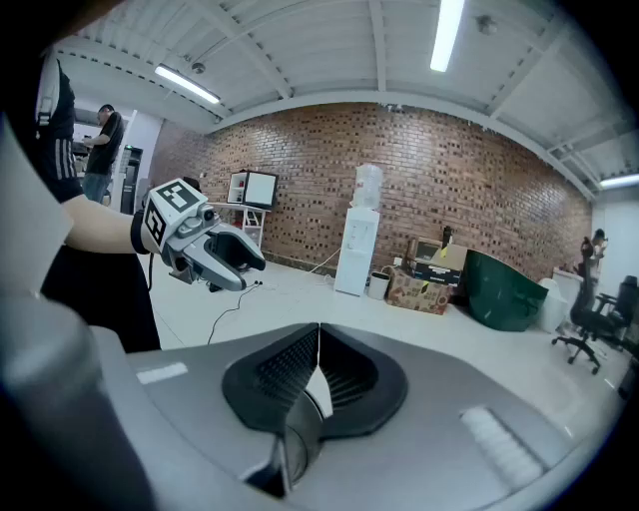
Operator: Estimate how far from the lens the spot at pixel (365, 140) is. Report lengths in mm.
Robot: Approximately 1599 millimeters.
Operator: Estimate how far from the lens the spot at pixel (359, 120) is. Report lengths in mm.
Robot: Approximately 1582 millimeters.
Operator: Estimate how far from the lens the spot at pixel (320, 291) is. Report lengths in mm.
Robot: Approximately 1452 millimeters.
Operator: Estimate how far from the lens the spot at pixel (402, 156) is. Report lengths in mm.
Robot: Approximately 1486 millimeters.
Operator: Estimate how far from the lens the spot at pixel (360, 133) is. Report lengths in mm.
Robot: Approximately 1605 millimeters.
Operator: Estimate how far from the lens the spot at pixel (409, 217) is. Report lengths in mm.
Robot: Approximately 1556 millimeters.
